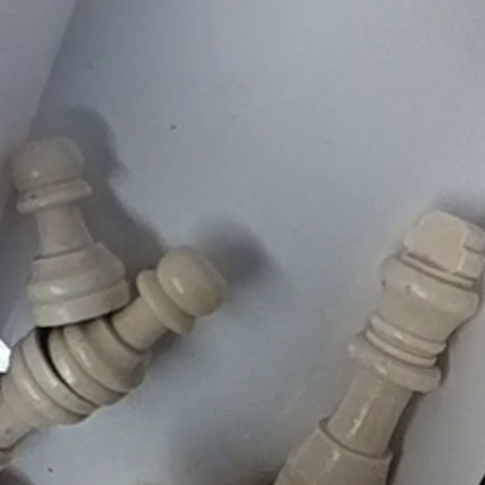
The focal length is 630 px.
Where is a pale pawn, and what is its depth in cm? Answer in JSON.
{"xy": [78, 285], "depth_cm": 9.0}
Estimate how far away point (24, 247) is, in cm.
10.1
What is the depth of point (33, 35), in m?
0.096
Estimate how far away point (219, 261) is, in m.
0.102
